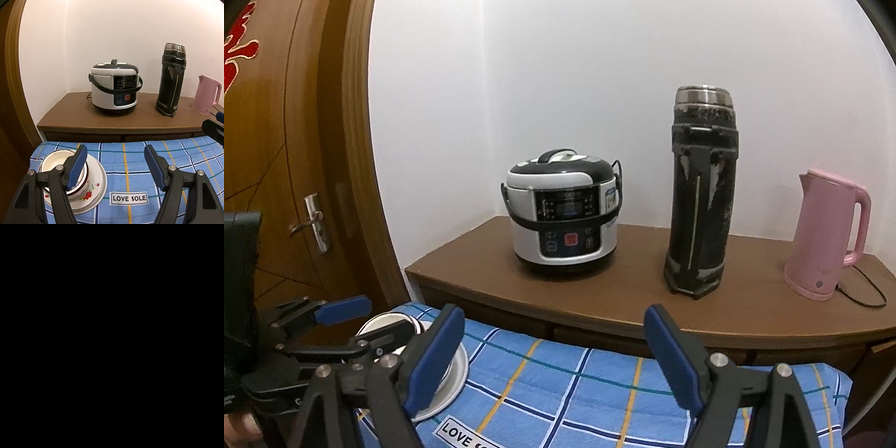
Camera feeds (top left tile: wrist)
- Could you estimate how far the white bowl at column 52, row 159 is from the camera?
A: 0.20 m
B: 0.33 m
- A: 0.20 m
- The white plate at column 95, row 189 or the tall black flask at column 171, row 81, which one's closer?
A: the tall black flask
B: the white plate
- B: the white plate
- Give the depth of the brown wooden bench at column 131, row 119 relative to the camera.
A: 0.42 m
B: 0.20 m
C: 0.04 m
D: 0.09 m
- A: 0.42 m
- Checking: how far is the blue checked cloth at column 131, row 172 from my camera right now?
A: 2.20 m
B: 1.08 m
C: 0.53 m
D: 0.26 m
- D: 0.26 m
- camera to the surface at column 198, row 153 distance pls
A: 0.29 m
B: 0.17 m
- A: 0.29 m
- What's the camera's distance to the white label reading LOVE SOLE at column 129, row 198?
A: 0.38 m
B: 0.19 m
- B: 0.19 m
